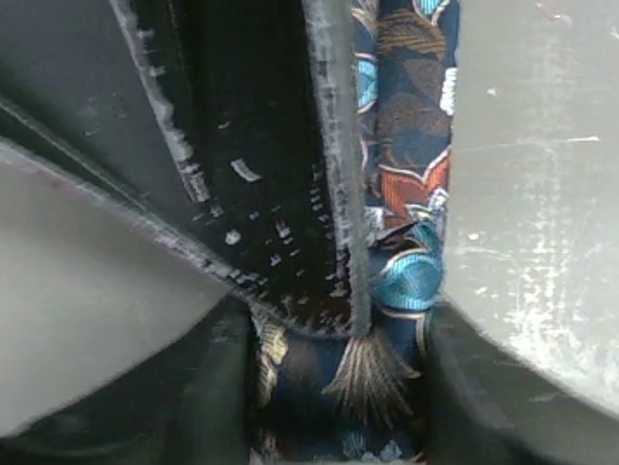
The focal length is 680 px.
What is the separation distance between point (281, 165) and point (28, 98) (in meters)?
0.032

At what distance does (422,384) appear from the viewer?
12.0cm

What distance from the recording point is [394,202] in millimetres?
122

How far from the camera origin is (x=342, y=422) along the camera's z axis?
12.0cm

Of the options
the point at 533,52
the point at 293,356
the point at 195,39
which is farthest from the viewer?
the point at 533,52

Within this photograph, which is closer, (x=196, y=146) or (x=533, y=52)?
(x=196, y=146)

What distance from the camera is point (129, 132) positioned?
86 millimetres

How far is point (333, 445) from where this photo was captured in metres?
0.121

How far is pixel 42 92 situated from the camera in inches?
3.28

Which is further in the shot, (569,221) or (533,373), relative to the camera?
(569,221)

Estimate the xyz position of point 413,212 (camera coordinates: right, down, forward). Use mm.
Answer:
(19, -4, 122)

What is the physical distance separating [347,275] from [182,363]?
0.027 meters

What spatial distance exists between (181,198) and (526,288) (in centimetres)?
8.8

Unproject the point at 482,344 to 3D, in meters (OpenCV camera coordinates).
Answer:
(0.027, 0.017, 0.105)

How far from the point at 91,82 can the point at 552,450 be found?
65 millimetres

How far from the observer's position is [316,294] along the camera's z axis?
0.106m

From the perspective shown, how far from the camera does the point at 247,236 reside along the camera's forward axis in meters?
0.097

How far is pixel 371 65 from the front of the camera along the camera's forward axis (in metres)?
0.123

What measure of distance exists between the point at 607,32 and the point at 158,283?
0.114 meters

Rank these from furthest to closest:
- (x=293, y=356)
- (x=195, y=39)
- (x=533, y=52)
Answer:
(x=533, y=52)
(x=293, y=356)
(x=195, y=39)

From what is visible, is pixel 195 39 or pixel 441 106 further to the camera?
pixel 441 106

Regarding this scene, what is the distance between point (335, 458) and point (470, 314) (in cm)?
4.7

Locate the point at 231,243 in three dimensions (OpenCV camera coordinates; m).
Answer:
(-0.011, 0.002, 0.097)
